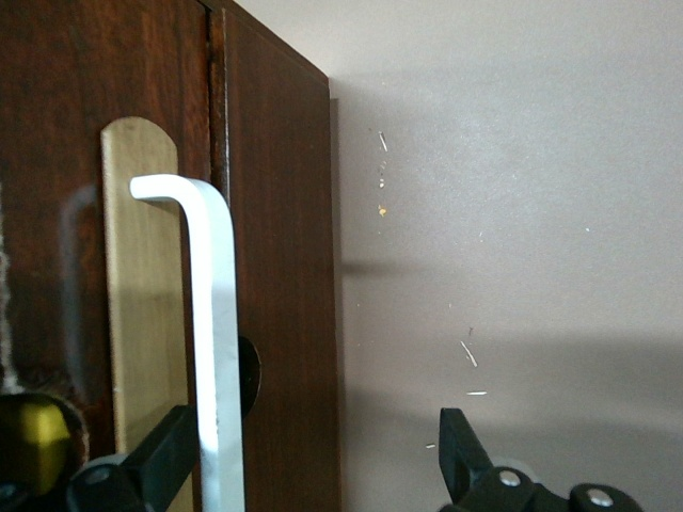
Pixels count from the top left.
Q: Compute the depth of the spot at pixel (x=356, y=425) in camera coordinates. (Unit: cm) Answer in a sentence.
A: The distance from the camera to the spot at pixel (x=356, y=425) is 28.0 cm.
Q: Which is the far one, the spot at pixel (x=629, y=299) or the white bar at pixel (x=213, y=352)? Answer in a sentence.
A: Ranking the spot at pixel (x=629, y=299) and the white bar at pixel (x=213, y=352) by depth, the farther comes out as the spot at pixel (x=629, y=299).
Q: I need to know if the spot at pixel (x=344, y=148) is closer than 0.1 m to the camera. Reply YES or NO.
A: NO
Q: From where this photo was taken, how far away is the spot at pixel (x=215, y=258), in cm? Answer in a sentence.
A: The spot at pixel (x=215, y=258) appears at a camera distance of 12.8 cm.
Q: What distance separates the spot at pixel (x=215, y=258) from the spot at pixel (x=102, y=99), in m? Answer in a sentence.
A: A straight line from the spot at pixel (x=215, y=258) to the spot at pixel (x=102, y=99) would be 0.061 m long.
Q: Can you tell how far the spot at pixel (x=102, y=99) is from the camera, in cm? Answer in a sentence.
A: The range from the camera to the spot at pixel (x=102, y=99) is 12.9 cm.
